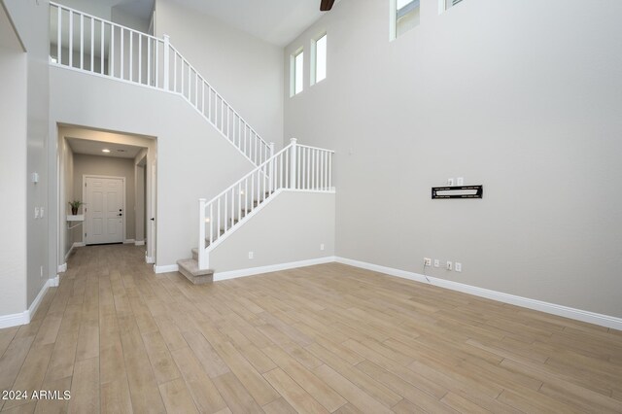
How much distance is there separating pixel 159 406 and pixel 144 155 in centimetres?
682

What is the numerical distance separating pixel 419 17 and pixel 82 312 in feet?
20.8

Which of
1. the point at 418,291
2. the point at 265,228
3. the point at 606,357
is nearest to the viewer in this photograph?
the point at 606,357

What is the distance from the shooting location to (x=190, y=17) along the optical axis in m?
6.41

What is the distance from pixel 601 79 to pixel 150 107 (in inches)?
243

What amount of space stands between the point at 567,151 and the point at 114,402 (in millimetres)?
4715

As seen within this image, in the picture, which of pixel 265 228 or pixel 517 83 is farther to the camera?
pixel 265 228

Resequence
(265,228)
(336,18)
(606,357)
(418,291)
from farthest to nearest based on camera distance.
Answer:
(336,18) > (265,228) > (418,291) > (606,357)

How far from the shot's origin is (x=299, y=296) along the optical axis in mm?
3729

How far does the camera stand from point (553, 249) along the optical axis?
3.21 metres

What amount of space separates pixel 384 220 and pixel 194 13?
21.3 feet

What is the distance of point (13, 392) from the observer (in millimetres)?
1776

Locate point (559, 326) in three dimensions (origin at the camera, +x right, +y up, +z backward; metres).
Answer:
(2.62, -1.26, -2.90)

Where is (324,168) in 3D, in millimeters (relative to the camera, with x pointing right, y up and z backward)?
(293, 856, -6133)

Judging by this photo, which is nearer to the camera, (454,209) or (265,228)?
(454,209)

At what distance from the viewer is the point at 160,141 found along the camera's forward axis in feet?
16.0

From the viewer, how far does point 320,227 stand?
5.89m

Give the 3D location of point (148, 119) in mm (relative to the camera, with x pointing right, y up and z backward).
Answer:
(-2818, 1523, -4762)

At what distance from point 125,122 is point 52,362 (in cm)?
374

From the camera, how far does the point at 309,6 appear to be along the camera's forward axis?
6.25 metres

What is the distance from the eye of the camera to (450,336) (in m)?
2.62

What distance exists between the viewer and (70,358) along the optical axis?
218cm

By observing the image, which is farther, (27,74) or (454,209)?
(454,209)
